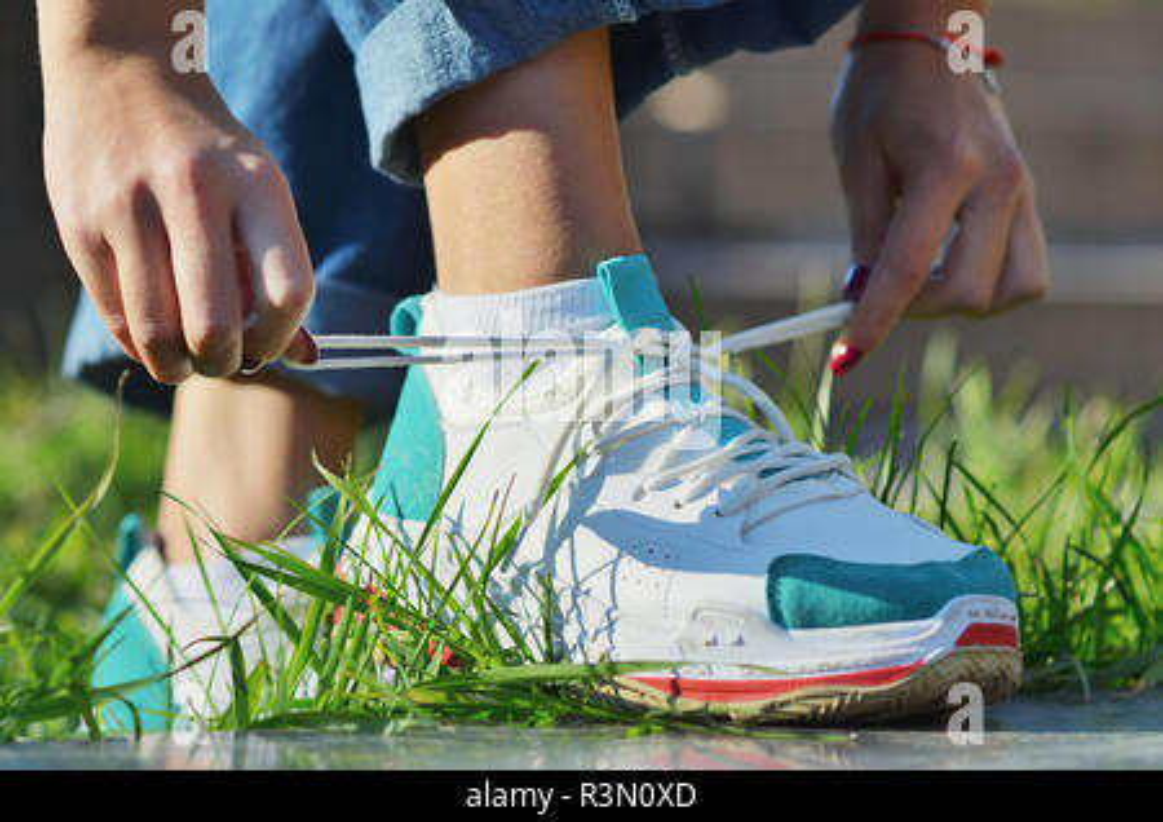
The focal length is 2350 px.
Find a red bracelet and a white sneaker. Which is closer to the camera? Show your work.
Red bracelet: at (923, 40), depth ≈ 94.8 cm
White sneaker: at (691, 531), depth ≈ 77.0 cm
Compare the depths: 77.0 < 94.8
Closer: white sneaker
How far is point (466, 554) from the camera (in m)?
0.802
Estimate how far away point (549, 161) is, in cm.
80.2
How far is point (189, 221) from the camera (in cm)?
71.7
